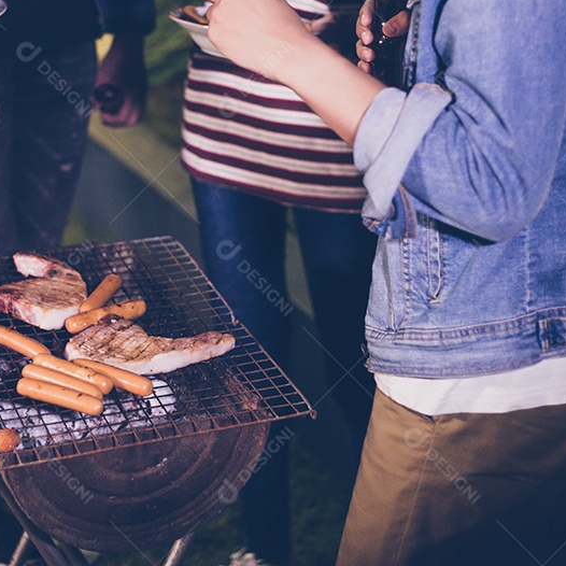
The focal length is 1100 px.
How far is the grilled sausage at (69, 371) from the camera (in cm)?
199.9
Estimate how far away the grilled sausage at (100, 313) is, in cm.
226.9
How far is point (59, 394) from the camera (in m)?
1.937
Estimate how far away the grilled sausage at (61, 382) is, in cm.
198.0
